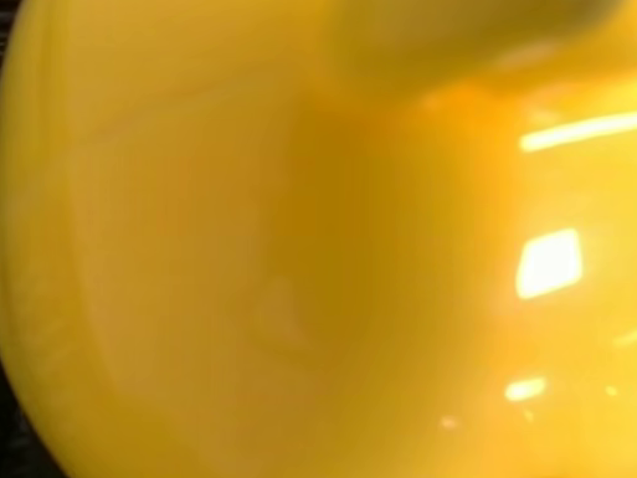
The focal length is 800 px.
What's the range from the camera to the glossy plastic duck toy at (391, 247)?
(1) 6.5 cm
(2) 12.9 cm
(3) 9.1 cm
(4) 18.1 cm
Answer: (1) 6.5 cm
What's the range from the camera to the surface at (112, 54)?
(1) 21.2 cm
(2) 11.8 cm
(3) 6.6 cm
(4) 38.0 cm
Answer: (3) 6.6 cm
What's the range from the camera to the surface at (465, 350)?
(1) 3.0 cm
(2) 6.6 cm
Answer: (2) 6.6 cm
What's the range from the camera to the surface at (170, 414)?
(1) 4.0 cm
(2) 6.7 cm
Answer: (2) 6.7 cm
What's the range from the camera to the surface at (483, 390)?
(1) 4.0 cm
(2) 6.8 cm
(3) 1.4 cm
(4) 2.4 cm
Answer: (2) 6.8 cm
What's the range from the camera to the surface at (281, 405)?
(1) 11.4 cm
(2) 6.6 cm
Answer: (2) 6.6 cm
